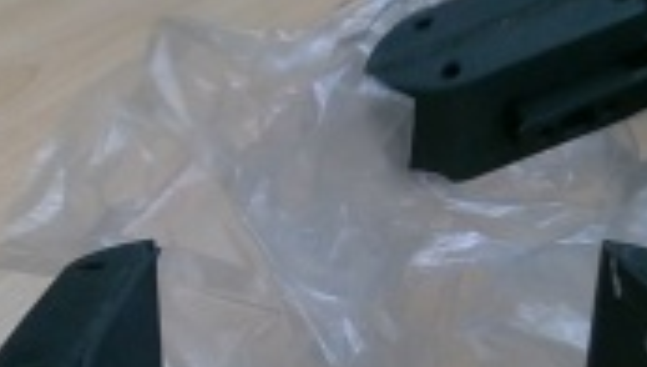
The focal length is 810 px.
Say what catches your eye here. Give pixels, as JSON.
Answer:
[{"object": "plastic film", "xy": [327, 237]}]

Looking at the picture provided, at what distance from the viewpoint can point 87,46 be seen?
0.386 m

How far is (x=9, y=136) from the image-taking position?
337 millimetres

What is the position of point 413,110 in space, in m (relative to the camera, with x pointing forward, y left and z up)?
(0.122, -0.013, 0.011)

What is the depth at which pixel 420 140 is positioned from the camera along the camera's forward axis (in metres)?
0.126

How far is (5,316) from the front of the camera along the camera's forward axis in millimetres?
281

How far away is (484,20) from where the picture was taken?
0.415ft

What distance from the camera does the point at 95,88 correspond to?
36.9 cm

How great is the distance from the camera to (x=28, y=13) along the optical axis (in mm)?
391

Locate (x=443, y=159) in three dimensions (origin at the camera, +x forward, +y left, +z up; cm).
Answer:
(12.9, -1.9, 0.4)

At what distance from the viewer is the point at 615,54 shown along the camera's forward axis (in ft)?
0.401
